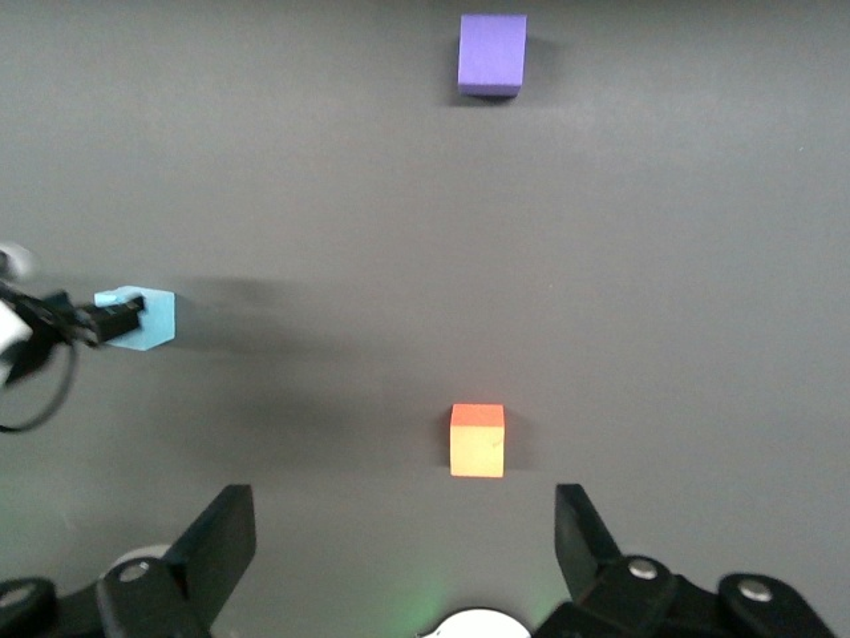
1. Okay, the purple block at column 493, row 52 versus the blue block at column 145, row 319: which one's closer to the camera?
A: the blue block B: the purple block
B
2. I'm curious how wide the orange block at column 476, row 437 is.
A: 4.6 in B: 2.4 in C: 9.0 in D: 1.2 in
B
